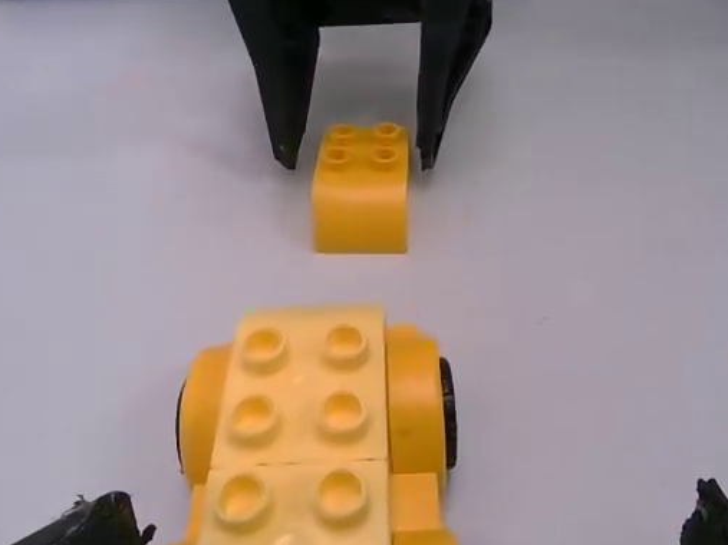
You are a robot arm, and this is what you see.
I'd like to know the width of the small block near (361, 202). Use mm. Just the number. 31
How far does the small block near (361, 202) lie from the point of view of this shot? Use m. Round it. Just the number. 0.18
